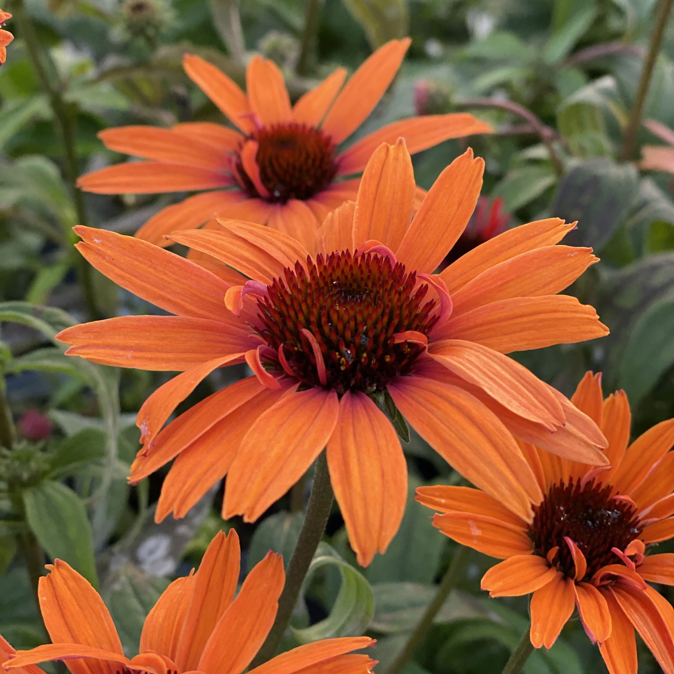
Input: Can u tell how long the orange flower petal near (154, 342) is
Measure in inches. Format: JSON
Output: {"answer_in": 1.6}
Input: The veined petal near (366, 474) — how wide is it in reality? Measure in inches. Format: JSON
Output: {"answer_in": 0.6}
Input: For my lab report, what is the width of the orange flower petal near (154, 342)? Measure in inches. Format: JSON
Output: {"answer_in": 0.4}
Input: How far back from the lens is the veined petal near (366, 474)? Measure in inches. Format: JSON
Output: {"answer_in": 9.0}
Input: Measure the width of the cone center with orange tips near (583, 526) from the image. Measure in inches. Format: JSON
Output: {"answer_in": 1.0}
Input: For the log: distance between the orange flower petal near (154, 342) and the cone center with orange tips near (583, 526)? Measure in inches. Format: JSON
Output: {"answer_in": 4.1}
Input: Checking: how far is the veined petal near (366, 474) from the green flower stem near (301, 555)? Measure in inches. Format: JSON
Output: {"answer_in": 1.7}
